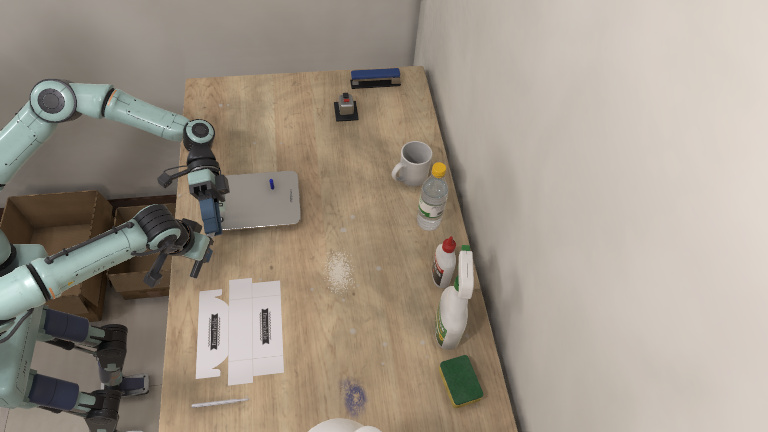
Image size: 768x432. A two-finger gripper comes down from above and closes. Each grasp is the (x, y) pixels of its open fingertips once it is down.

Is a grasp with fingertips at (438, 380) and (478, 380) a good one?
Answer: Yes

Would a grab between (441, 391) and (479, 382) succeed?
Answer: Yes

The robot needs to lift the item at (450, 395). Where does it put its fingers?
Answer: [[443, 398], [483, 388]]

